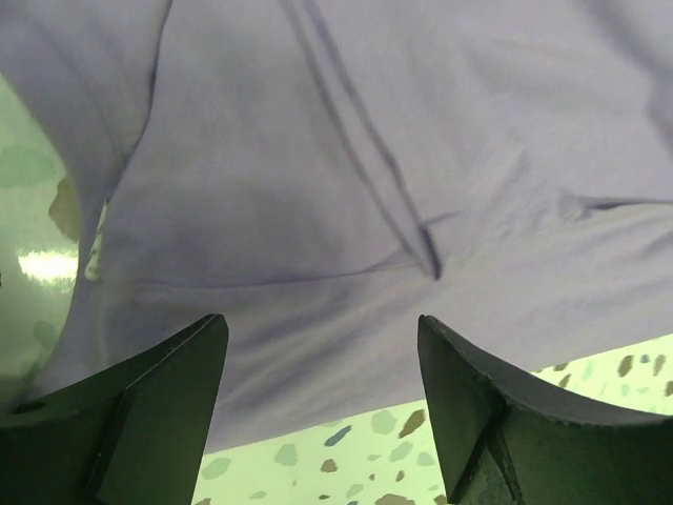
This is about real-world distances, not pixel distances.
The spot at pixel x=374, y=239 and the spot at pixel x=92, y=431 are 0.134 m apart.
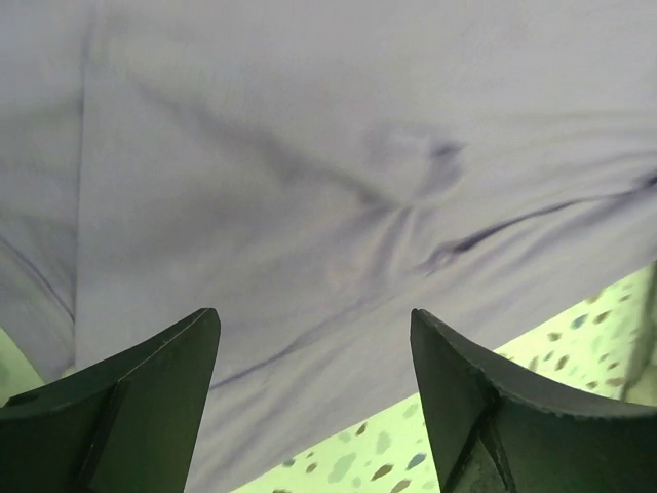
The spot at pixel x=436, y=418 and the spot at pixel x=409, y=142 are 0.163 m apart.
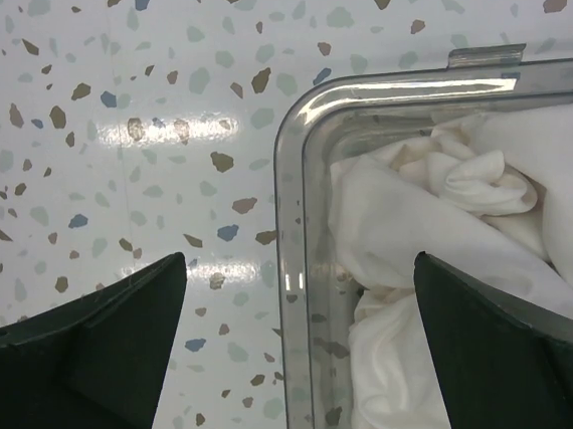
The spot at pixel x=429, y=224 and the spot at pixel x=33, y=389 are 0.180 m apart.
